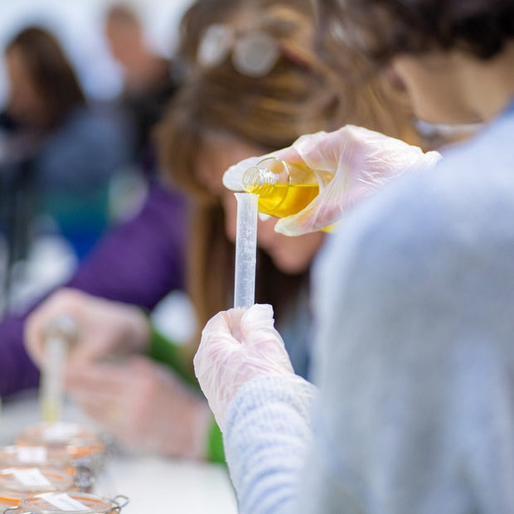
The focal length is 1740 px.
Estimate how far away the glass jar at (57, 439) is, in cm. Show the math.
Edges: (20, 432), (104, 452)
Real size ≈ 8.5 cm
Size in pixels = √((104 - 20)² + (452 - 432)²) = 86 px
Depth = focal length × real size / size in pixels = 1740 × 8.5 / 86 = 172.0 cm
